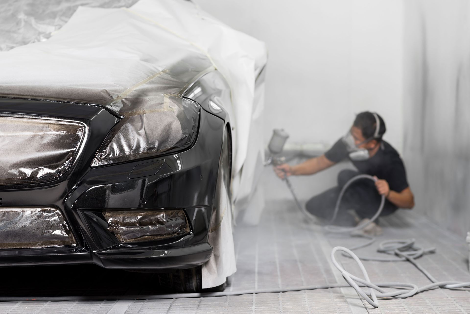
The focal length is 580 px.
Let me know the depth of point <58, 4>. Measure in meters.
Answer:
3.14 metres
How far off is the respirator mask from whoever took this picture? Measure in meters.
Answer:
3.79 metres
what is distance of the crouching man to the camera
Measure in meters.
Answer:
3.87 metres
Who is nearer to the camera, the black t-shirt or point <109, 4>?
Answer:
point <109, 4>
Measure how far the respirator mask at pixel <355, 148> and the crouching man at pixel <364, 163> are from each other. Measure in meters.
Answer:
0.15 metres
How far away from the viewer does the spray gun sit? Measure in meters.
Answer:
3.89 metres
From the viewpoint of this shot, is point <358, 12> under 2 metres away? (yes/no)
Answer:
no
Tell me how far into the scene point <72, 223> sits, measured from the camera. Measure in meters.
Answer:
2.30 metres
